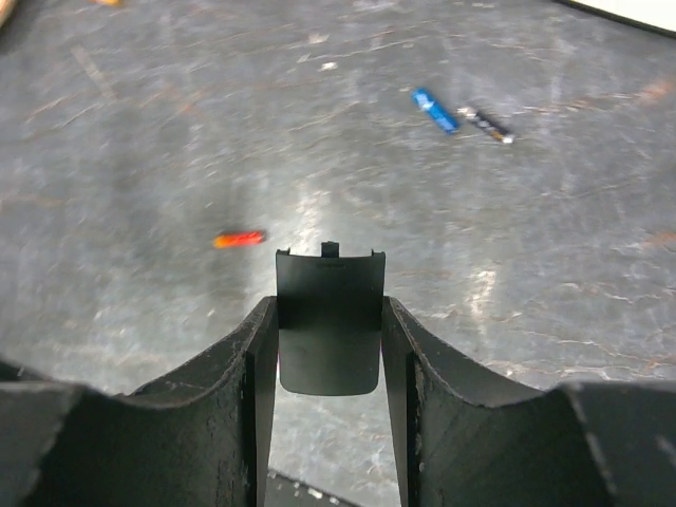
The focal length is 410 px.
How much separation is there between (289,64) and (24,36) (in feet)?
0.934

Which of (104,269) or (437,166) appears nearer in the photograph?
(437,166)

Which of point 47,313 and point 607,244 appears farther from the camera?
point 47,313

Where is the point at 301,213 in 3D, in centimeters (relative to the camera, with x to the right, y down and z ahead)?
(-2.9, -3.3, 34.5)

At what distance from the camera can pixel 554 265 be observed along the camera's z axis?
0.978 ft

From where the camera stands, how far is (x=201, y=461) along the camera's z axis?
58 millimetres

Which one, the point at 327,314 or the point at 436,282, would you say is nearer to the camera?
the point at 327,314

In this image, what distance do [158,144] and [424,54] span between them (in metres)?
0.242

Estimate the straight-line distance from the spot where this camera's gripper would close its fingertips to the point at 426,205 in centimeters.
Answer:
19.2

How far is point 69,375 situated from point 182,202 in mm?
225

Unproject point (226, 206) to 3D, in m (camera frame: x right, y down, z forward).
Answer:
(-0.096, -0.042, 0.362)

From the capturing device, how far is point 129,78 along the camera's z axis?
1.239 ft

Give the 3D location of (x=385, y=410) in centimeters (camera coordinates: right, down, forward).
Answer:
(4.0, 12.8, 33.9)

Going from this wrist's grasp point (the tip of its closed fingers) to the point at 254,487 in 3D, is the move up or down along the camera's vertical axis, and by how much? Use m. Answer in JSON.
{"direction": "down", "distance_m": 0.032}

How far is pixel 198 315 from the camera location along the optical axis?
37.7 cm

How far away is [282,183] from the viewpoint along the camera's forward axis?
0.347 metres

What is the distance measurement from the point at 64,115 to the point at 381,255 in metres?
0.405

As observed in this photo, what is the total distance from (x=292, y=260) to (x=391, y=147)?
20.6 centimetres

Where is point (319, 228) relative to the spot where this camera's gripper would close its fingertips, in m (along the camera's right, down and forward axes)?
(-0.011, -0.039, 0.192)

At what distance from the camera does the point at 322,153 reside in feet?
1.102

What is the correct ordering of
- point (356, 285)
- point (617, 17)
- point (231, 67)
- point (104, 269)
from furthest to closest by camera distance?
1. point (104, 269)
2. point (231, 67)
3. point (617, 17)
4. point (356, 285)

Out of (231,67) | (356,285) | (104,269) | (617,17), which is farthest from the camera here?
(104,269)

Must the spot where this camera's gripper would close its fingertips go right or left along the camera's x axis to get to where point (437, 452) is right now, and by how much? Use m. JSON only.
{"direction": "right", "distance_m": 0.018}

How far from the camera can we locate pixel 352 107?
12.87 inches

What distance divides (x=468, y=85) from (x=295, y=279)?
0.237m

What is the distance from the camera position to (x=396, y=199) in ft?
1.061

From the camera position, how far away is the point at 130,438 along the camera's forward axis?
0.042 metres
